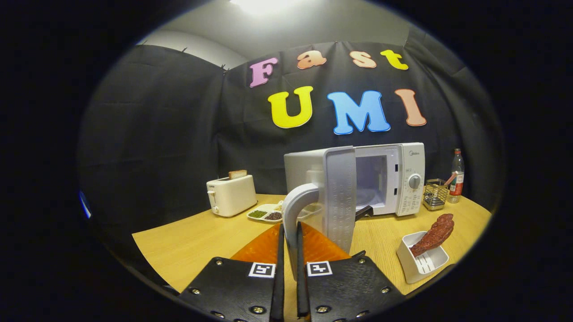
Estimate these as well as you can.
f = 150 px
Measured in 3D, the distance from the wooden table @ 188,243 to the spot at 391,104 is 115.5cm.
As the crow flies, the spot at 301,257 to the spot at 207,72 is 148.7cm.
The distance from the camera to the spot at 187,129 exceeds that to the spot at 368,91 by 11.4cm.
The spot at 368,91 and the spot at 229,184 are 91.3cm apart.
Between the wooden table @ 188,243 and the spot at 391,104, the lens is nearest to the wooden table @ 188,243.
